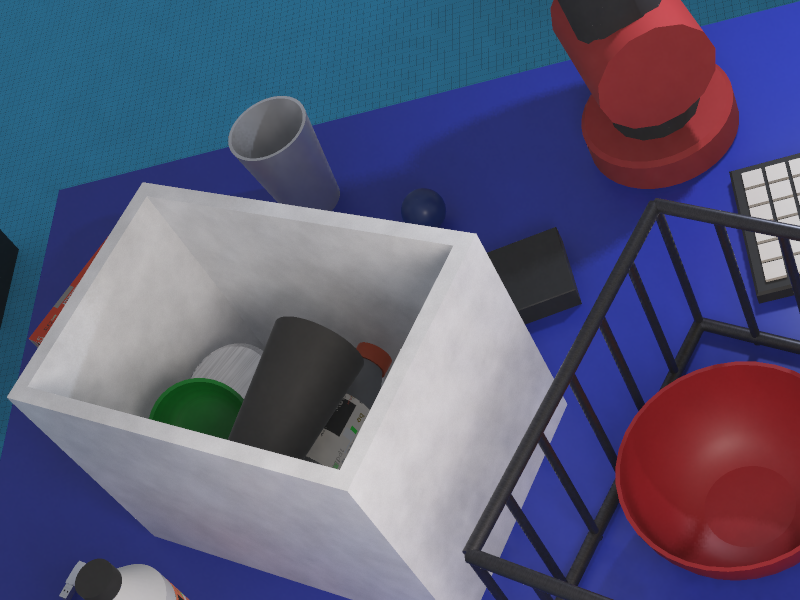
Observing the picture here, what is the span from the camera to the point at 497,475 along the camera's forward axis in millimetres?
1074

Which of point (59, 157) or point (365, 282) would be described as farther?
point (59, 157)

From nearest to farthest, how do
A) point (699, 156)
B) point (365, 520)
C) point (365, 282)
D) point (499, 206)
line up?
point (365, 520) → point (365, 282) → point (699, 156) → point (499, 206)

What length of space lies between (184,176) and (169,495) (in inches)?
18.44

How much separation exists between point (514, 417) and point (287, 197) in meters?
0.366

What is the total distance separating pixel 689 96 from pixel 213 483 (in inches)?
19.22

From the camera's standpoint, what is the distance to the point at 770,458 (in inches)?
41.64

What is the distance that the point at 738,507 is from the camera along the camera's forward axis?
3.434ft

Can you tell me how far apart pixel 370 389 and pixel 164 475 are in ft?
0.564

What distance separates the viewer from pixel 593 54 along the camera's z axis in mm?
1155

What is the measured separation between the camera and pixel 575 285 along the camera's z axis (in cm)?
120.9

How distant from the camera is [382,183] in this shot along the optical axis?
1372mm

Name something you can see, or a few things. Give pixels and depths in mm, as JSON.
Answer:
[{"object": "cup", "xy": [290, 165], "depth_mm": 1307}, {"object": "box", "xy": [537, 275], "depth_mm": 1213}]

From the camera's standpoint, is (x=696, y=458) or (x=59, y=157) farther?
(x=59, y=157)

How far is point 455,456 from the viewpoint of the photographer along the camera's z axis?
1.017m

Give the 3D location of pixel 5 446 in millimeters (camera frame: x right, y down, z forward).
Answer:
(-360, 134, 1354)

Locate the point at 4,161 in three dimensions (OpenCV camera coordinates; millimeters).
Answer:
(-831, -291, 3122)

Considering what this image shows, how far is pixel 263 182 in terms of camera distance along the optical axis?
4.366 feet
